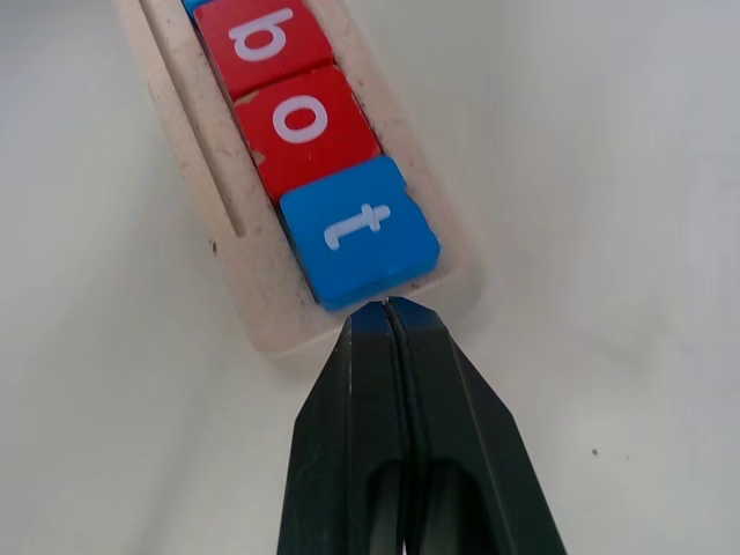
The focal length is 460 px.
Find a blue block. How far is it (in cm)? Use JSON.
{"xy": [363, 237], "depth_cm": 10.9}
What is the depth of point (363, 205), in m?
0.111
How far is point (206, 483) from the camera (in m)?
0.109
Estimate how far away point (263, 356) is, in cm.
11.2
